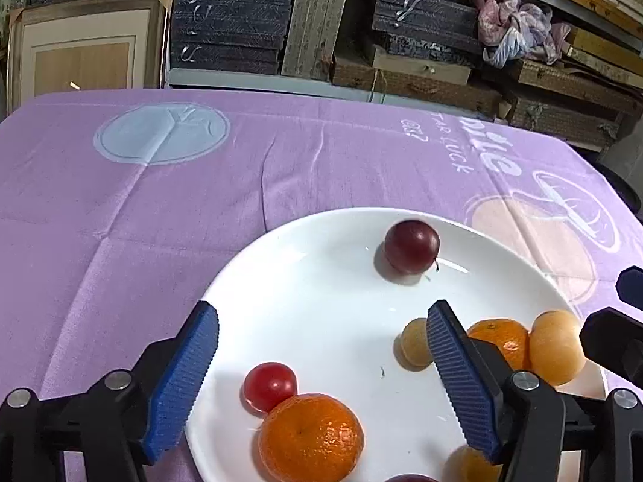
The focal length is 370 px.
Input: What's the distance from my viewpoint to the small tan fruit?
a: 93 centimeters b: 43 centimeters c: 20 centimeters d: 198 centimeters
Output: c
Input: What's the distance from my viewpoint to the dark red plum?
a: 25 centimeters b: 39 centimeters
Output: a
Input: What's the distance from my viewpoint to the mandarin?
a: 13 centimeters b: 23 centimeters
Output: a
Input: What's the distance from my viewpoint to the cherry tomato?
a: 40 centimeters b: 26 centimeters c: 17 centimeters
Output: c
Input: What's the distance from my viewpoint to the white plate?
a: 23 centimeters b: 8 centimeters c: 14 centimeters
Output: a
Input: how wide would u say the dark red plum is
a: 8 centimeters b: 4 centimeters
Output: b
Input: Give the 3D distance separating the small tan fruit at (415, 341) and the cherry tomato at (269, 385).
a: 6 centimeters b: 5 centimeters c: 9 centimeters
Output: c
